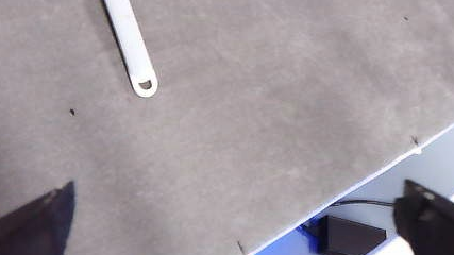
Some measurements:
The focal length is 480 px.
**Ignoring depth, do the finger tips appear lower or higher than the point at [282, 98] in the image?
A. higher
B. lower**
B

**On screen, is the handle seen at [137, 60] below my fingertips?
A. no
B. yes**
A

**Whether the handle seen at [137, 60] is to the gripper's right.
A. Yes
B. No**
B

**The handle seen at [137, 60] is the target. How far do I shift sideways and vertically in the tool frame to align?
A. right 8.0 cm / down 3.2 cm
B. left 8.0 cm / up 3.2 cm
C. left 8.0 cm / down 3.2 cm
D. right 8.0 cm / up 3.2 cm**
C

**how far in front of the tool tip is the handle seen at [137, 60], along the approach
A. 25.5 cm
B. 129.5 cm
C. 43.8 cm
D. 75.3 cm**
A

